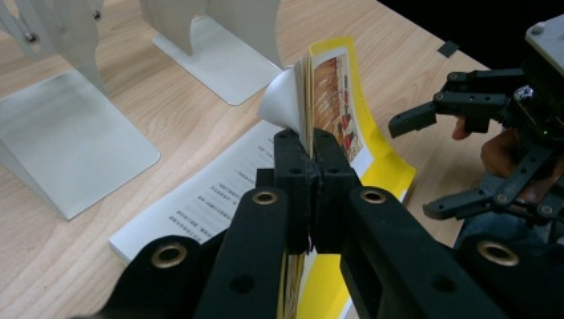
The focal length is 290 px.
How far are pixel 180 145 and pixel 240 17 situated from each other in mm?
175

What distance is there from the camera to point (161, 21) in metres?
0.301

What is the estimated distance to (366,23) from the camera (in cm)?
45.3

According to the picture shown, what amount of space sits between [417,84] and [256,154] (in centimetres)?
26.0

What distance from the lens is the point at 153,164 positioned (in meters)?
0.246

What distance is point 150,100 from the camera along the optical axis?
11.07 inches

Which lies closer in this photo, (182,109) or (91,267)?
(91,267)

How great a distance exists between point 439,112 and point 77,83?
335mm

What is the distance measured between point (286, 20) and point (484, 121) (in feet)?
0.942

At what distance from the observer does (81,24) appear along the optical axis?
8.02 inches

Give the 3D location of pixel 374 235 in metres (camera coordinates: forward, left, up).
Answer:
(0.062, -0.020, -0.017)

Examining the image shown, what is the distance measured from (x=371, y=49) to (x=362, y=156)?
0.776 ft

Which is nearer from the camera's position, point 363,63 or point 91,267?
point 91,267

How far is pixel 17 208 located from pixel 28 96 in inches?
4.30

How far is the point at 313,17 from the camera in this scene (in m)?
0.428

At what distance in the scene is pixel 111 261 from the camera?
0.663 ft

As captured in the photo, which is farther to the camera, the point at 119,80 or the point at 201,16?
the point at 201,16

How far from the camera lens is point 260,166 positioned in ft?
0.878

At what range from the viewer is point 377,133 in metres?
0.274

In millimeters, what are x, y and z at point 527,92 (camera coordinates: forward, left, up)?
(207, -179, 48)

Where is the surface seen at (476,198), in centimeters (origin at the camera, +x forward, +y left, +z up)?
(19.8, -13.6, -2.8)

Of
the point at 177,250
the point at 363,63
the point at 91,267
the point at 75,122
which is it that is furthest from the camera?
the point at 363,63

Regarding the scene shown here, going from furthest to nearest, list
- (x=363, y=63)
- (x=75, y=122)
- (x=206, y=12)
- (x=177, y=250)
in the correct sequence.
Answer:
(x=363, y=63) > (x=206, y=12) > (x=75, y=122) > (x=177, y=250)
